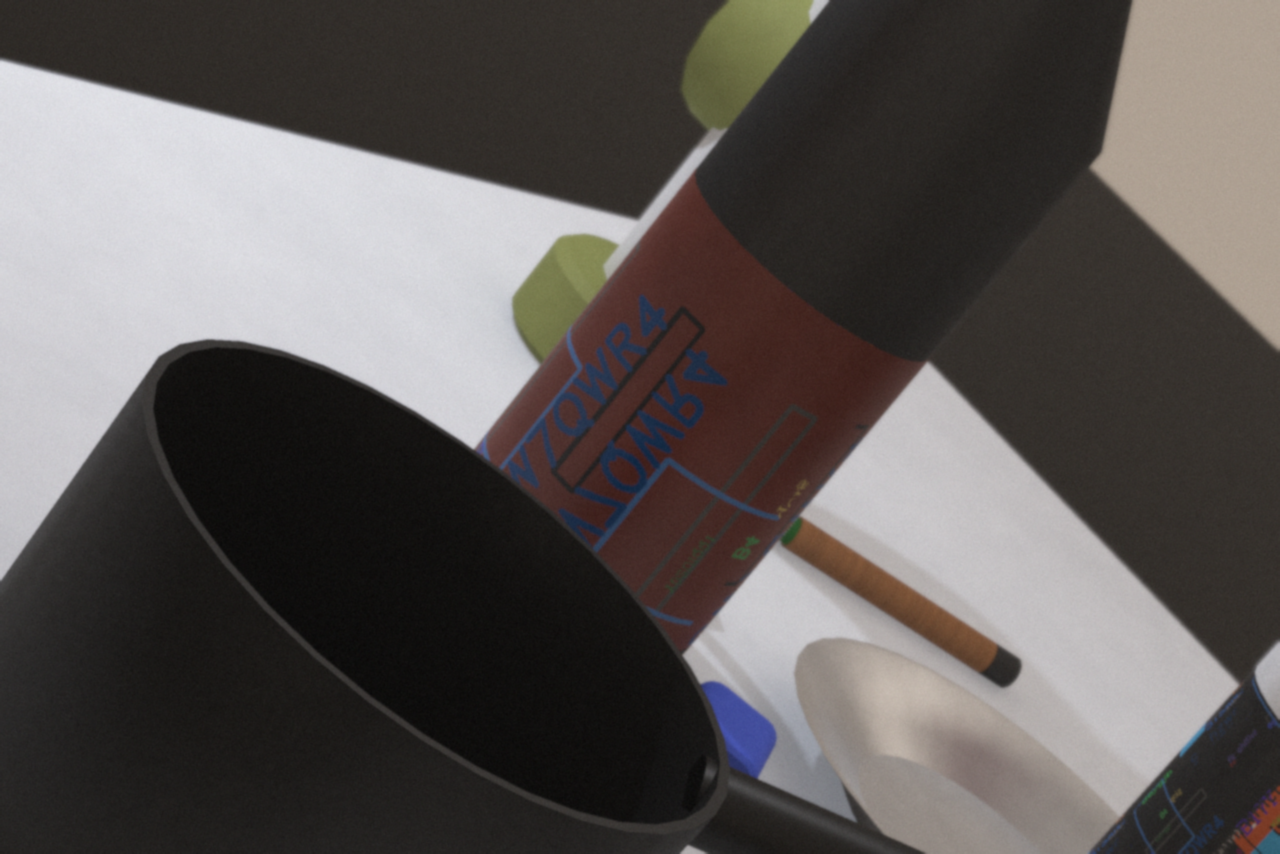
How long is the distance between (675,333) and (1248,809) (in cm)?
20.8

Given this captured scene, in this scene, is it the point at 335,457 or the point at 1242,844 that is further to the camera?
the point at 1242,844

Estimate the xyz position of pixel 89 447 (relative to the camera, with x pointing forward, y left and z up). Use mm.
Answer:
(1027, 156, -6)

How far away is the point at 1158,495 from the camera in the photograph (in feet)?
14.868

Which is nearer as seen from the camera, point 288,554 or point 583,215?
point 288,554

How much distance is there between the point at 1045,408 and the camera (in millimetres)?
4515

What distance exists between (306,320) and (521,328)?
14.0cm

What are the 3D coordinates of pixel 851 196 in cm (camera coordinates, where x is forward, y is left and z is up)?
(100.5, -5.9, 6.4)

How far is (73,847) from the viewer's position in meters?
0.804

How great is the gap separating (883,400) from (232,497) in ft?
0.698

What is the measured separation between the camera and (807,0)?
51.63 inches

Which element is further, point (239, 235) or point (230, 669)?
point (239, 235)

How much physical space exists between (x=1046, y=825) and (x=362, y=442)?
1.366 feet

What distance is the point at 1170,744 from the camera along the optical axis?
1.459 meters

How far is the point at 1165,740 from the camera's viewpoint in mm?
1459

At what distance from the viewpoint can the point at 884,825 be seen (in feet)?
3.859

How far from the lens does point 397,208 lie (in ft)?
4.496
